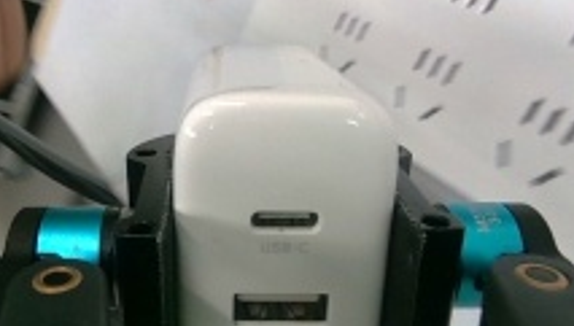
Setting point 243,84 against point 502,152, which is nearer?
point 243,84

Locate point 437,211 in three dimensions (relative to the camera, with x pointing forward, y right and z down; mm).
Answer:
(88, 21, 7)

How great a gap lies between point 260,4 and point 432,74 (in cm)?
9.8

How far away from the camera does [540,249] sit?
0.090 metres

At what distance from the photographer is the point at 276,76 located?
0.090 metres

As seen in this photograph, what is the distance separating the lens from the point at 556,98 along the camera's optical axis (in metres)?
0.174

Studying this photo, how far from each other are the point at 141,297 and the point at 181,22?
0.302m

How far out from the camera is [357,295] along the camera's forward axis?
0.297 feet

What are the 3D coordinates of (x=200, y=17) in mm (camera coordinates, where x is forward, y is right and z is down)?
(345, -52, -87)

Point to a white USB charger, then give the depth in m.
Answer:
[284, 227], 0.086 m

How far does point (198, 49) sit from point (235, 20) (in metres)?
0.033

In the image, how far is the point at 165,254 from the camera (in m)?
0.080

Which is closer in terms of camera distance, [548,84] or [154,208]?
[154,208]

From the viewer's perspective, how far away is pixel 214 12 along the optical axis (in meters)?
0.337

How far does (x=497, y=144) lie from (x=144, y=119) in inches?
9.61

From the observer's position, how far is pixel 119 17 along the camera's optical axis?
1.373 feet

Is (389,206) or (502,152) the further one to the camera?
(502,152)

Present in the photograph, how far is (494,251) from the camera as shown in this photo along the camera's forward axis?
89 mm
